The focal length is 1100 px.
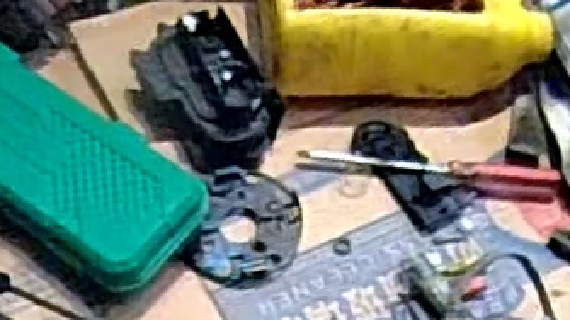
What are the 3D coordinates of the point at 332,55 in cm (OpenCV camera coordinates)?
(3.6, -7.9, 83.9)

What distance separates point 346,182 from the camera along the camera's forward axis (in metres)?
0.854

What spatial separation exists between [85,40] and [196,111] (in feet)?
0.490

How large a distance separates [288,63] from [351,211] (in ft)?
0.402

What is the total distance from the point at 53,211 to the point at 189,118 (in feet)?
0.451

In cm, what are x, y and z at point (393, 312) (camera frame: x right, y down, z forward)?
(7.9, 11.0, 79.8)

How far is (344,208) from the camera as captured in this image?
2.753 ft

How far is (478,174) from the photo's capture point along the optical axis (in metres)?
0.857

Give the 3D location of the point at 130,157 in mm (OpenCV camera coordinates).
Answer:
(-112, -2, 787)

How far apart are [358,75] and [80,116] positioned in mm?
213

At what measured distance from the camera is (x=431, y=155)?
89.5cm

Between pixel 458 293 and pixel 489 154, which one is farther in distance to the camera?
pixel 489 154

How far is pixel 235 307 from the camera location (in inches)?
31.19

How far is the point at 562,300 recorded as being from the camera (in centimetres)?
81.6

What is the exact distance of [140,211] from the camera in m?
0.755

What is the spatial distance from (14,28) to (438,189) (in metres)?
0.379

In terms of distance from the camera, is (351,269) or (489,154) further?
(489,154)

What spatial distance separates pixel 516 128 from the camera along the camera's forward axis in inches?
35.73

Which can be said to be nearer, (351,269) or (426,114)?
(351,269)

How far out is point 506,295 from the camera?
80.5 centimetres

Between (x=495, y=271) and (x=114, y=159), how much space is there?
289 millimetres
